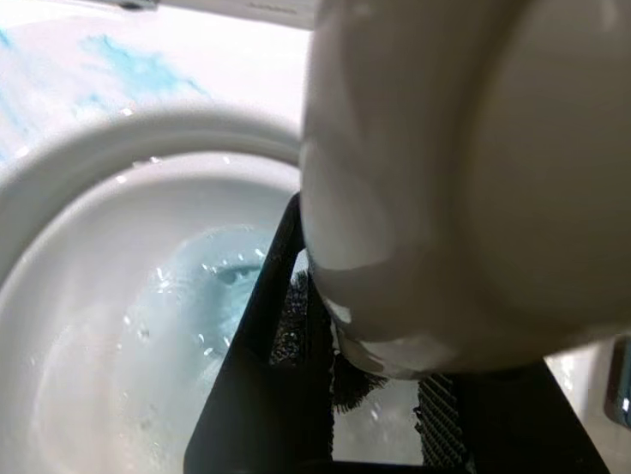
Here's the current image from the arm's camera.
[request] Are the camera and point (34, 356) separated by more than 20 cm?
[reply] yep
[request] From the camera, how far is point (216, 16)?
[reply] Depth: 27.5 cm.
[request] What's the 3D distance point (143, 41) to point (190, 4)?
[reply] 3.0 cm
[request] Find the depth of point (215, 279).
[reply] It's 44.1 cm away.
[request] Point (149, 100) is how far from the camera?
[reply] About 27.4 cm.
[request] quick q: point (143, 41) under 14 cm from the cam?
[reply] nope
